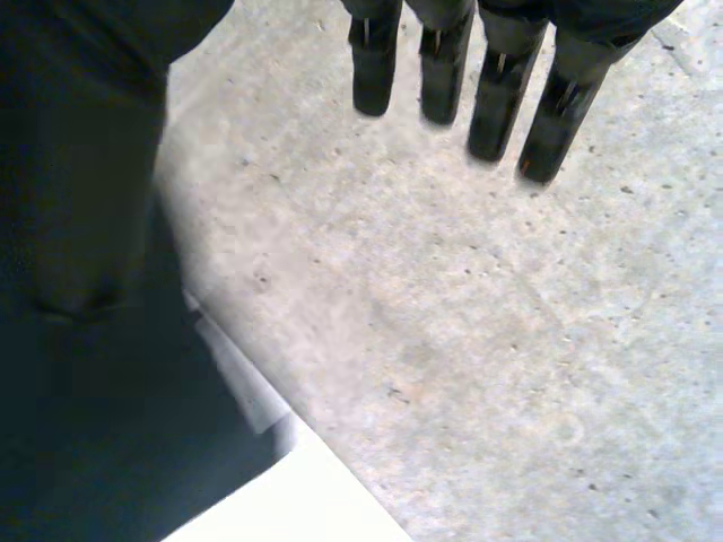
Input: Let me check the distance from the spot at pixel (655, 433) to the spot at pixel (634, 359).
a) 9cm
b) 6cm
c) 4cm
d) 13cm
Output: a
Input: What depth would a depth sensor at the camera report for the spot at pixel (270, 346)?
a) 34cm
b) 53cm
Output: b
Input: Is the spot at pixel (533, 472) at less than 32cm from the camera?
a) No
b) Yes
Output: a
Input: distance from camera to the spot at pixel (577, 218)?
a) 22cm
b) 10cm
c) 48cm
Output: c
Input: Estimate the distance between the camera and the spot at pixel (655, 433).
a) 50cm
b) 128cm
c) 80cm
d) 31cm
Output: a
